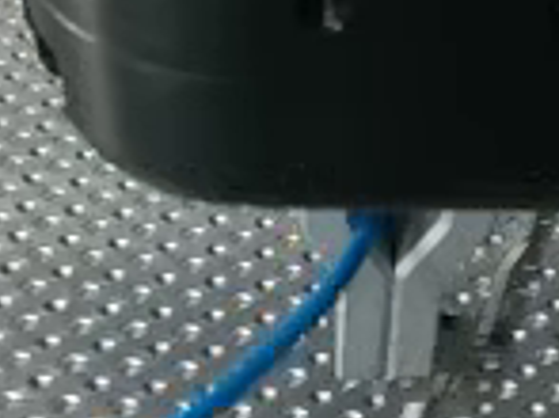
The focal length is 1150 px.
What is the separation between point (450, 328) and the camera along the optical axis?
0.878 ft

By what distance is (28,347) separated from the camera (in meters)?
0.419

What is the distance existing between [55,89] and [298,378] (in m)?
0.214

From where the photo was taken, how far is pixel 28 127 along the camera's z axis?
0.531 meters

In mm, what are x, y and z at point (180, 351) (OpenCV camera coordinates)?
(-37, 53, 425)

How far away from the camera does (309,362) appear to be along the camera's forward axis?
0.428 m

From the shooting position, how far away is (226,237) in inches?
19.01

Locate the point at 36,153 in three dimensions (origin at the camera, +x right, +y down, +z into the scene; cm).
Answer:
(-10.8, -2.4, 51.7)

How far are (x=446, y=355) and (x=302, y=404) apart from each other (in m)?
0.153

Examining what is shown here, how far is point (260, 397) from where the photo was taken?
416 mm

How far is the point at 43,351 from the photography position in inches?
16.49

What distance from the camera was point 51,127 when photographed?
535mm

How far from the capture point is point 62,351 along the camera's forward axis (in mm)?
419

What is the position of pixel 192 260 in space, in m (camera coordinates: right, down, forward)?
(-0.036, 0.021, 0.470)
